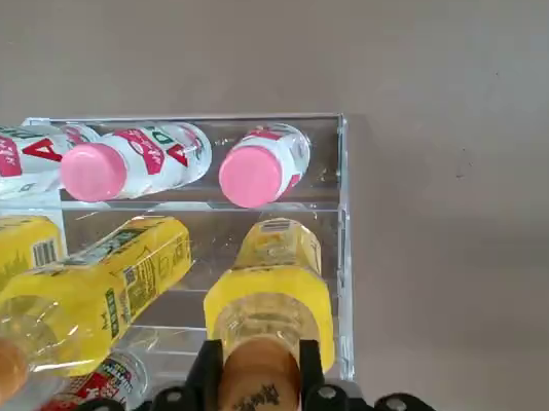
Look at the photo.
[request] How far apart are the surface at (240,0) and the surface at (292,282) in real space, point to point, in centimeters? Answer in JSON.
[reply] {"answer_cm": 35.4}
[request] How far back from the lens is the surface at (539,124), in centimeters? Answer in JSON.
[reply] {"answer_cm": 40.9}
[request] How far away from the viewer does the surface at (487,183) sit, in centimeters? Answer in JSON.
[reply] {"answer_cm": 42.7}
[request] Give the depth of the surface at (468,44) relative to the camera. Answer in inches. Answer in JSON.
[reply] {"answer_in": 15.9}
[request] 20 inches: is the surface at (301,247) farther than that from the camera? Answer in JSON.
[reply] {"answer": false}
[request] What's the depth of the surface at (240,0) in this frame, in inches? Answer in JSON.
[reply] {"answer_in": 16.8}
